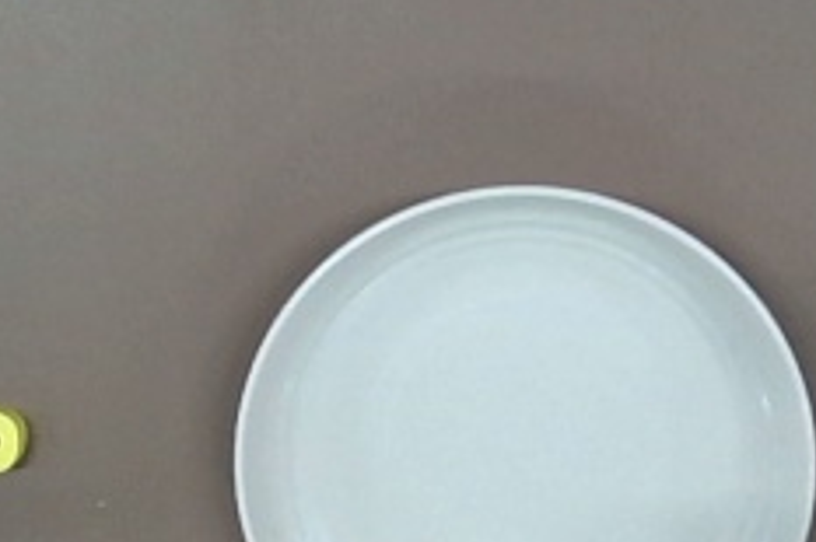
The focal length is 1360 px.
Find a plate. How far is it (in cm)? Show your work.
Pixel: (527, 442)
Opposite edges: (236, 463), (814, 463)
Apparent size = 814 - 236 = 578 px
Actual size ~ 19.7 cm
Distance from the camera = focal length * actual size / apparent size = 1360 * 19.7 / 578 = 46.4 cm
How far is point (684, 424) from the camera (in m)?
0.476
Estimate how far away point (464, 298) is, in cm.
47.0
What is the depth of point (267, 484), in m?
0.472
